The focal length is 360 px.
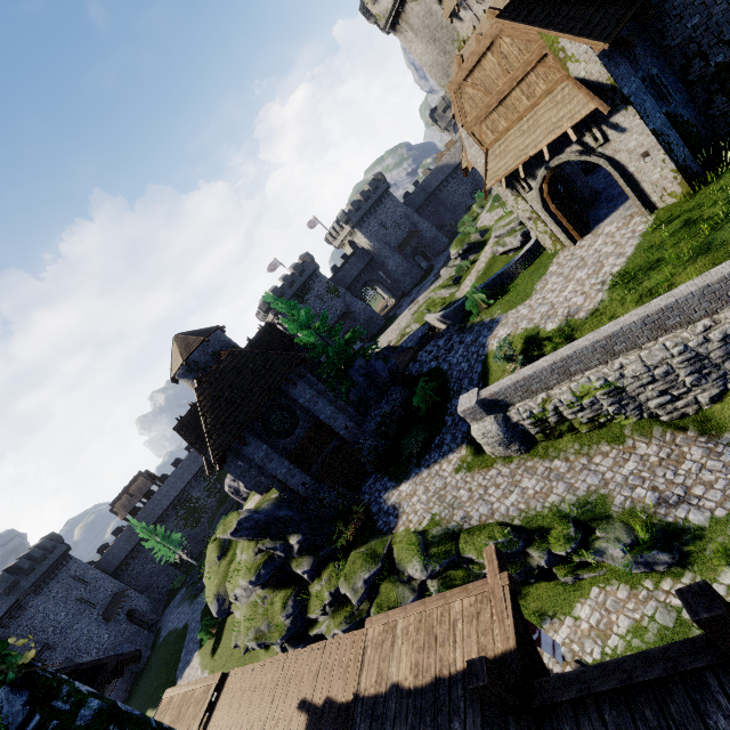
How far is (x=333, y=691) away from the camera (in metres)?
8.48

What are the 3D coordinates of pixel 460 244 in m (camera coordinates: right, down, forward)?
(9.76, -12.33, 37.41)

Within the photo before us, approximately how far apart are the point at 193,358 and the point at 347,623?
73.4 ft

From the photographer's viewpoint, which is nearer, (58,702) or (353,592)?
(58,702)

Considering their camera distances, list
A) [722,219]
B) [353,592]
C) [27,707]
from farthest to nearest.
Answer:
1. [353,592]
2. [722,219]
3. [27,707]

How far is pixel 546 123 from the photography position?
13.6m

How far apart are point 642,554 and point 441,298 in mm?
27351

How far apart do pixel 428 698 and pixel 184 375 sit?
29085mm

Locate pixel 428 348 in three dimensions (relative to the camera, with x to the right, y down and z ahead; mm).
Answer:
(4081, -1066, 23531)

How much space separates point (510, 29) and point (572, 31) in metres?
1.96

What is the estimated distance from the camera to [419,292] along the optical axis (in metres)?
56.1

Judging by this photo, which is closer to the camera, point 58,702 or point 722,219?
point 58,702

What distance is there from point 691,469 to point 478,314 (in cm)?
1187

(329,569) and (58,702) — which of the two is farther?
(329,569)

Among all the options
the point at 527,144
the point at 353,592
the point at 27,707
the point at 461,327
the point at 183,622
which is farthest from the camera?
the point at 183,622

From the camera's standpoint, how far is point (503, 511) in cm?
1373

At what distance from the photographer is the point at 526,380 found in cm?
1374

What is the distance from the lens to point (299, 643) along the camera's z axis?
18.1 m

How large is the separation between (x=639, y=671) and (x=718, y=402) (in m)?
10.3

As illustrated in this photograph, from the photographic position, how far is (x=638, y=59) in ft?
40.7

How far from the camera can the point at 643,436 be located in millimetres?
12383

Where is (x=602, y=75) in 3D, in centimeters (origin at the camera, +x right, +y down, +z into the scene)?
(769, -935, 1180)

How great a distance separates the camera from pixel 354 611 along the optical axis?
1611cm
